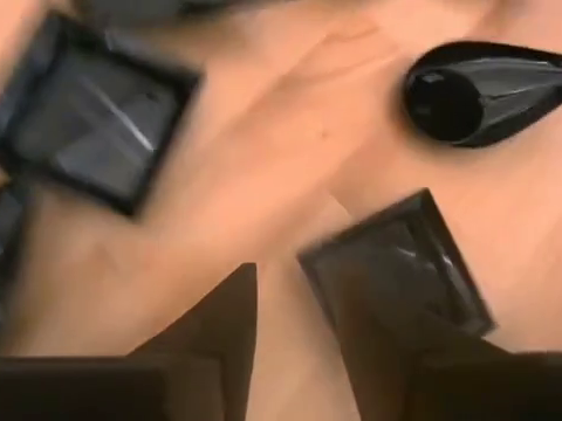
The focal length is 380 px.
Is the glossy black teardrop plate located at <482, 87> left or right of the gripper, and by how much?

8.7cm right

Is the square mini plate located at <399, 244> left or right of the gripper, and by how much?

4.3cm right

How far ahead along the tool axis is the glossy black teardrop plate located at <482, 87> from the TCP?

8.1cm

Would you say the end effector should go up or down, in its camera view, to point directly at the glossy black teardrop plate located at <482, 87>?

up

